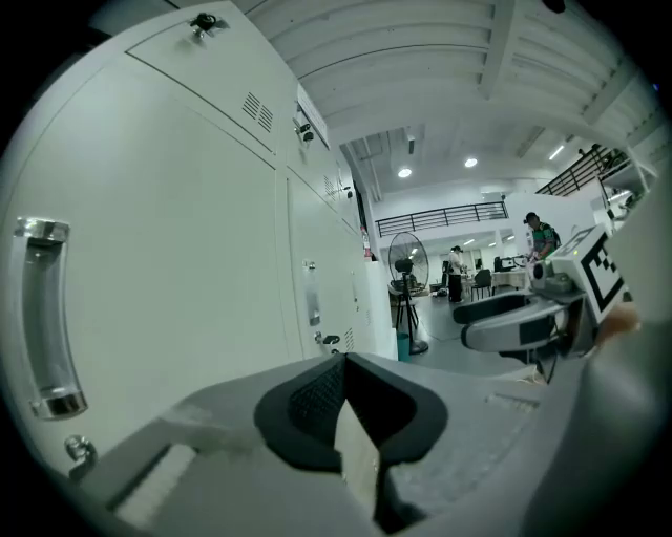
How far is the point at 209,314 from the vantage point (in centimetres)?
10.8

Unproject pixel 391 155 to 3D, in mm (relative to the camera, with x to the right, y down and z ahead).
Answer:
(1543, -3761, 4203)

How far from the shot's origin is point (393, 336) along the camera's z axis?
99.9 cm

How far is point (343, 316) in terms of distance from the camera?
0.40m

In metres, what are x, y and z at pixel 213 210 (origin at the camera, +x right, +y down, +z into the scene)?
(-0.122, -0.061, 0.121)

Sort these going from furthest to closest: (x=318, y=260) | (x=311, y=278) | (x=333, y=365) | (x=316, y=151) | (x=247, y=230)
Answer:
(x=316, y=151)
(x=318, y=260)
(x=311, y=278)
(x=247, y=230)
(x=333, y=365)

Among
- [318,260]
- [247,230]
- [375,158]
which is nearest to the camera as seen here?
[247,230]

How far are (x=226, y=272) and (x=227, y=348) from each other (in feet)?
0.23

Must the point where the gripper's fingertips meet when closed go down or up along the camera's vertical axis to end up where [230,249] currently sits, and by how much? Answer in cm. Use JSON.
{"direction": "up", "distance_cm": 7.9}

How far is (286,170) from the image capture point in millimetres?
240

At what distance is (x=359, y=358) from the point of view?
10.1cm

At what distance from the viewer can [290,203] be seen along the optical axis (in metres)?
0.24

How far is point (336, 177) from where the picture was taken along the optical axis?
0.52 metres

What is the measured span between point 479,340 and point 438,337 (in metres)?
2.26

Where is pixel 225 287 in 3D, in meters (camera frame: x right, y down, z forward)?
(-0.108, 0.012, 0.127)

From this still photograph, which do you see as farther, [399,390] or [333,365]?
[333,365]

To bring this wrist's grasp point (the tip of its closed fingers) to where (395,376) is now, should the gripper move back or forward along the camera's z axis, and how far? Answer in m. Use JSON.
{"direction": "back", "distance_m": 0.039}

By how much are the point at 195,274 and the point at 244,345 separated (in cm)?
8.0

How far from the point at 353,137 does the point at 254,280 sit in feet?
5.98

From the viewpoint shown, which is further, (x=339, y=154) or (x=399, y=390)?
(x=339, y=154)

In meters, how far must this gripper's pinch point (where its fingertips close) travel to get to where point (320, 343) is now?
0.18

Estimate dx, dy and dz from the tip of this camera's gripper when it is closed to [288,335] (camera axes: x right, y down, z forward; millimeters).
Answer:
(-80, 27, 87)

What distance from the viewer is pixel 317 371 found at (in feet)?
0.26

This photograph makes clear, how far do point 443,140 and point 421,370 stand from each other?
234.37 inches

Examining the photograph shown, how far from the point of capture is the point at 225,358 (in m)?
0.11

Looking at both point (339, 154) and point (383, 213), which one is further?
point (383, 213)

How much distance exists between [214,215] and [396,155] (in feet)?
19.04
